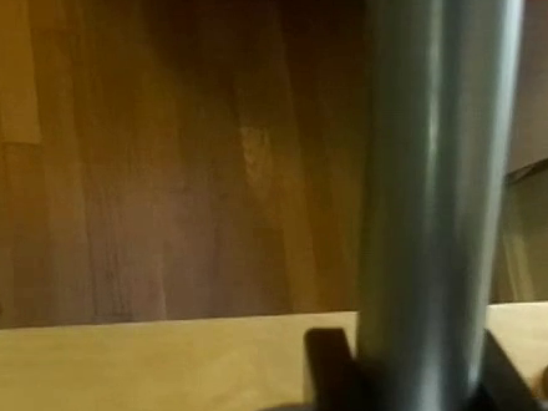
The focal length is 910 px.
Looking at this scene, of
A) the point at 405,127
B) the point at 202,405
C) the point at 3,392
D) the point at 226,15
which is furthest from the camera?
the point at 226,15

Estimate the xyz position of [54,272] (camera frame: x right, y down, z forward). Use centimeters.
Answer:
(-30.8, 9.4, 126.6)

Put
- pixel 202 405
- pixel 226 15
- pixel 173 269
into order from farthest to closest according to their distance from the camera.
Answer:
pixel 226 15 > pixel 173 269 > pixel 202 405

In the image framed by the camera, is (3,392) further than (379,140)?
Yes

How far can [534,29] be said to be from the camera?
150.9cm

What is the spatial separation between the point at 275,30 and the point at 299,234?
1.165 ft

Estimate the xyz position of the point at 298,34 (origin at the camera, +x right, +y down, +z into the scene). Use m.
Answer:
(0.041, -0.295, 1.620)

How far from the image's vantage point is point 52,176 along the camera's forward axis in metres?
1.301

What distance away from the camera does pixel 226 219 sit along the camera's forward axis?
4.769ft

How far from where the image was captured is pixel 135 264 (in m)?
1.341

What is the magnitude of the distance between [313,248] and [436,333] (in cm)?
140.5

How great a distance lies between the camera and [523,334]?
642 millimetres

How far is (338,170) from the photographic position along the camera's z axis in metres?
1.602

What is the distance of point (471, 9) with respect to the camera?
0.116m

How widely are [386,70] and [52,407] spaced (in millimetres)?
366

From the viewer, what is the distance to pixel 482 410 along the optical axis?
142mm

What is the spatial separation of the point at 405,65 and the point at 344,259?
4.785ft

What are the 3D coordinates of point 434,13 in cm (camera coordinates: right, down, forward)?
(2.0, -2.4, 11.6)

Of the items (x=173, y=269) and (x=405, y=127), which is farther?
(x=173, y=269)

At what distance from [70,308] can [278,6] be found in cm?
66.2

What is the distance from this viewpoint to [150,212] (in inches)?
54.20

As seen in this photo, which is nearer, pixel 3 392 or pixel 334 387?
pixel 334 387

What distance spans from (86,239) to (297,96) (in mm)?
480
